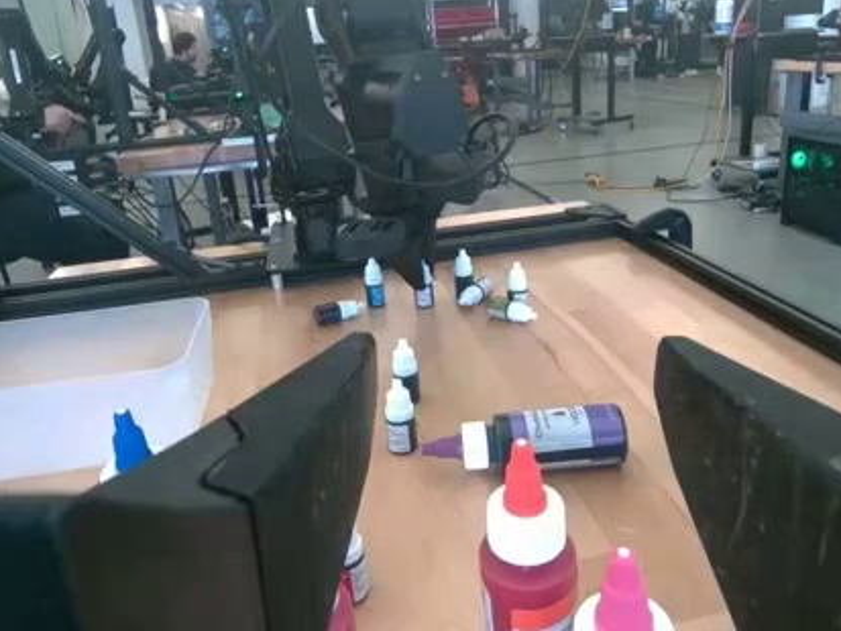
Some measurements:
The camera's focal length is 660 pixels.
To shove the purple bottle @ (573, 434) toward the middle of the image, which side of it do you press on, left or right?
Right
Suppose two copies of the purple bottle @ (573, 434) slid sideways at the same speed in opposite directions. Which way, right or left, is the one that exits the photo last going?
Left
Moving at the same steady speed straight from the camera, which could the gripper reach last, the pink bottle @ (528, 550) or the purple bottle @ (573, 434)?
The purple bottle
